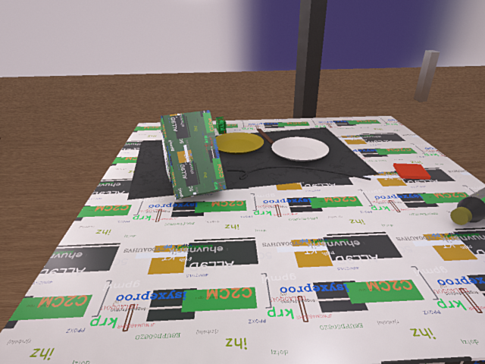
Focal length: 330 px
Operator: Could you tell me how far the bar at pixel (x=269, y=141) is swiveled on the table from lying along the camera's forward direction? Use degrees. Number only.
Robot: 16
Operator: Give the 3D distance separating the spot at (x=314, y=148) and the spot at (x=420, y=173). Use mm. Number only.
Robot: 267
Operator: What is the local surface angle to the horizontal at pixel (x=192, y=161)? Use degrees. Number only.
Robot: 54
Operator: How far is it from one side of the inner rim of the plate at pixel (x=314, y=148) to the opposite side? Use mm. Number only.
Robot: 144
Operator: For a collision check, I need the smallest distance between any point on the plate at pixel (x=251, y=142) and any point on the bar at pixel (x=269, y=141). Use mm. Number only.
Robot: 25
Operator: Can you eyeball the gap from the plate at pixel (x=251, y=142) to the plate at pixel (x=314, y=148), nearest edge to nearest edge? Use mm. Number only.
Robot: 26
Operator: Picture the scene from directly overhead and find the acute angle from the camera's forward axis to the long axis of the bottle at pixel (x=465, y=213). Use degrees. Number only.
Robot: 58
